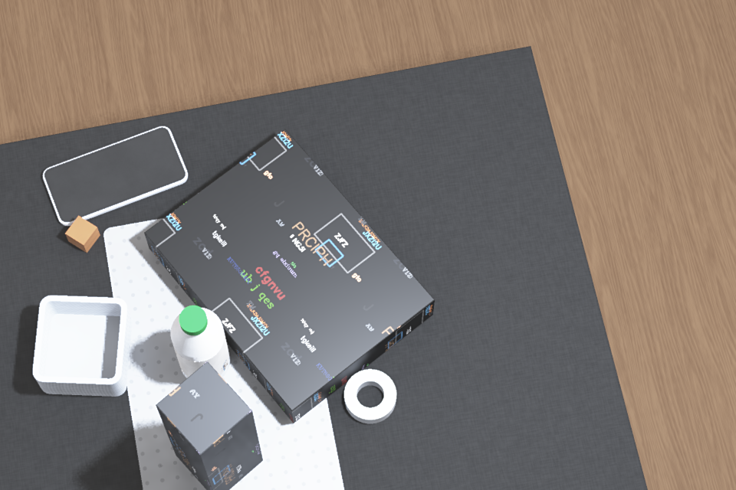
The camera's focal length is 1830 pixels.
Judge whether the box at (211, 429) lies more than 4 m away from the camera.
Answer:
no
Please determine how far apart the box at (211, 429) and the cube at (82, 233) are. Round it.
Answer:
0.4 m
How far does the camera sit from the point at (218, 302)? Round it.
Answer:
2.1 m
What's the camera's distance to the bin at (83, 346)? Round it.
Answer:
2.1 m
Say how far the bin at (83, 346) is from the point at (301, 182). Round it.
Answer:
0.3 m
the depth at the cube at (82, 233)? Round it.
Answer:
2.1 m
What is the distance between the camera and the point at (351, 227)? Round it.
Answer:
2.1 m
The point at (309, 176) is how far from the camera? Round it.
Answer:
2.1 m
